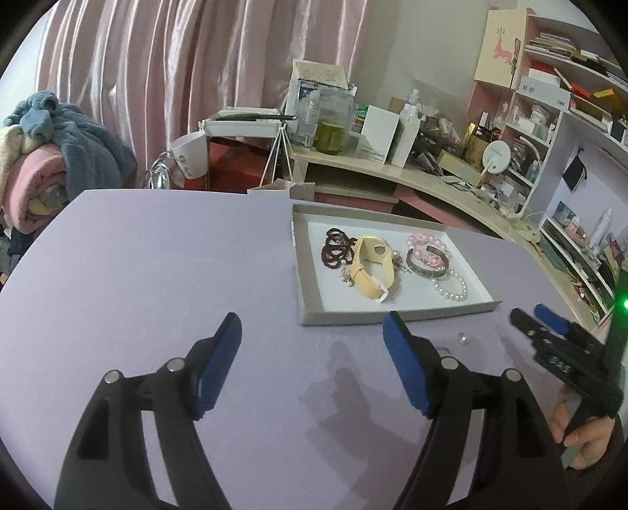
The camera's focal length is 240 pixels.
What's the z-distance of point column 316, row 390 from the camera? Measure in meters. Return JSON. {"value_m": 0.180}
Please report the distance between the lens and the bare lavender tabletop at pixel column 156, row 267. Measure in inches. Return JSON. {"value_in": 9.4}
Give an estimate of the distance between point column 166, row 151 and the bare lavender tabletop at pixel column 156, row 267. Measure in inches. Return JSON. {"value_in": 33.3}
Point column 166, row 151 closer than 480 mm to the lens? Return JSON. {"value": false}
